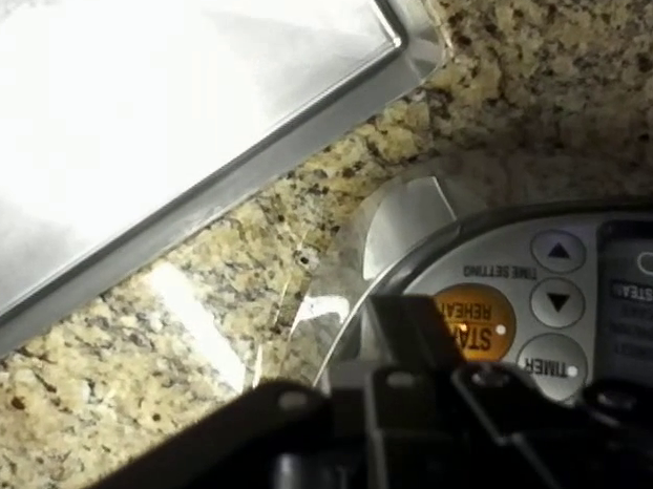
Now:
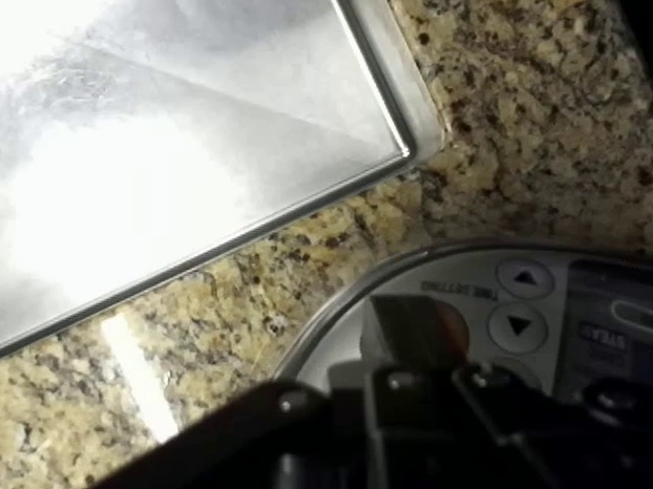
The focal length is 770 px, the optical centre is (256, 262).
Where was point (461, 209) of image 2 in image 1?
[468, 121]
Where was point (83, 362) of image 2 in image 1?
[130, 318]
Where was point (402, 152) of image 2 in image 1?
[394, 42]
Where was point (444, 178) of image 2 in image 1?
[449, 94]
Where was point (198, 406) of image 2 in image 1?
[244, 340]
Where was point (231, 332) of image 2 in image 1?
[264, 269]
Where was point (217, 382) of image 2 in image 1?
[258, 316]
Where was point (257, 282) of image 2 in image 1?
[282, 220]
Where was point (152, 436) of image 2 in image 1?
[207, 371]
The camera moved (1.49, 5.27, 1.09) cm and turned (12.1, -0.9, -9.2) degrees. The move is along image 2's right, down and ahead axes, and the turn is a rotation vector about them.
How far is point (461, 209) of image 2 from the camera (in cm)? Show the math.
Match in image 1: (468, 121)
Lens distortion: small
With the camera's turn undone = (468, 121) rotated by (-12.1, 0.9, 9.2) degrees = (485, 320)
Parallax in y = 320 - 209 = 111 px
Pixels from centre = 320 - 262 = 58 px
Depth = (focal length * move down - pixels from centre * move ahead) / parallax = (770 * 5.27 - 58 * 1.09) / 111 = (4057.9 - 63.22) / 111 = 3994.68 / 111 = 36.0 cm
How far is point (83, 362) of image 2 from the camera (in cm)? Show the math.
Match in image 1: (130, 318)
Lens distortion: small
With the camera's turn undone = (130, 318) rotated by (-12.1, 0.9, 9.2) degrees = (117, 464)
Parallax in y = 464 - 362 = 102 px
Pixels from centre = 464 - 262 = 202 px
Depth = (focal length * move down - pixels from centre * move ahead) / parallax = (770 * 5.27 - 202 * 1.09) / 102 = (4057.9 - 220.18) / 102 = 3837.72 / 102 = 37.6 cm
